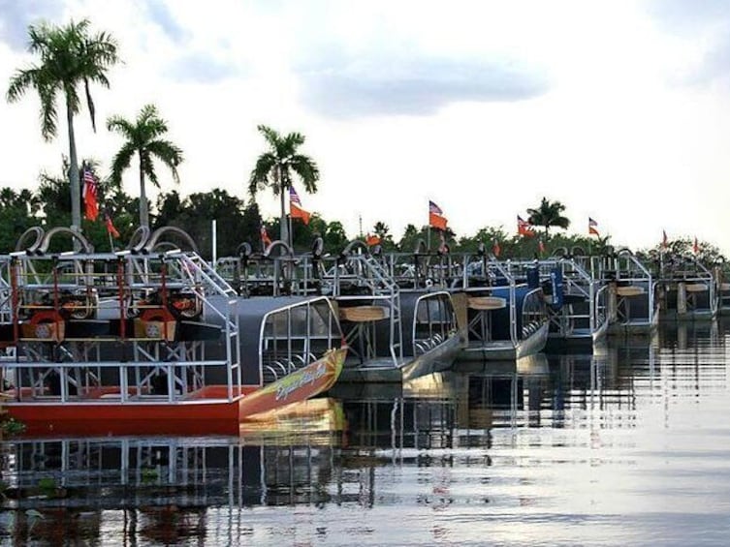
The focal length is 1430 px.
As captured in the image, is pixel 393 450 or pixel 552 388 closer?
pixel 393 450

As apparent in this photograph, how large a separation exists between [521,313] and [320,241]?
37.6 feet

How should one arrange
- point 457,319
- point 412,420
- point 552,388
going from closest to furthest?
1. point 412,420
2. point 552,388
3. point 457,319

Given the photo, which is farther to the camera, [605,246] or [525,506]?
[605,246]

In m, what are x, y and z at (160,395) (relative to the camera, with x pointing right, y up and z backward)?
(-3.34, -2.00, -23.40)

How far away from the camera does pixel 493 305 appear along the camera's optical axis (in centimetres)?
3725

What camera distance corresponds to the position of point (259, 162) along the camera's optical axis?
210ft

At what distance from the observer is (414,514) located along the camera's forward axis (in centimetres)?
1457

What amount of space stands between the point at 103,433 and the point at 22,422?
1.60 metres

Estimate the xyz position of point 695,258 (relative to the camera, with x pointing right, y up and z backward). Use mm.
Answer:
(17686, 830, -76256)

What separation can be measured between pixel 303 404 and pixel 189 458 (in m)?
8.14

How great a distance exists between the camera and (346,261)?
37.5 metres

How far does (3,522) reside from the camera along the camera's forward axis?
1448 centimetres

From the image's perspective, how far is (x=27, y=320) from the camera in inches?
894

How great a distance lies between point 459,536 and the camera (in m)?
13.3

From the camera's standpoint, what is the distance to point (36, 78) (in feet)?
150

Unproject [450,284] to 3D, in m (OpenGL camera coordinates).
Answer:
(2.55, -0.32, -42.76)

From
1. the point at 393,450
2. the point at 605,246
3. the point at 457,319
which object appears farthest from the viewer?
the point at 605,246

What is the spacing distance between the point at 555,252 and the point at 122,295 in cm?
4359

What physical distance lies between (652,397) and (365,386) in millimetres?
6209

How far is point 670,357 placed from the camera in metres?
42.1

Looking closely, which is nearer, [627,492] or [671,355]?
[627,492]

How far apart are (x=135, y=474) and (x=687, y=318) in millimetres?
54182
